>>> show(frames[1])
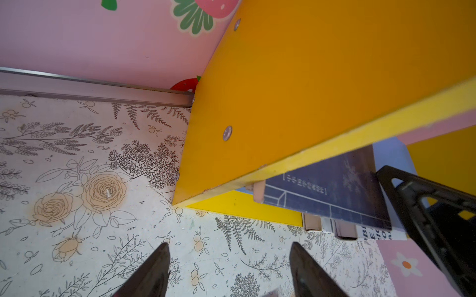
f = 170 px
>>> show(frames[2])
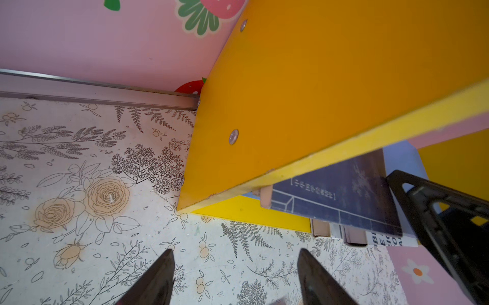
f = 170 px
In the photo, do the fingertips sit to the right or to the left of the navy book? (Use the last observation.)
left
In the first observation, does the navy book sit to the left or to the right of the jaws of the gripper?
right
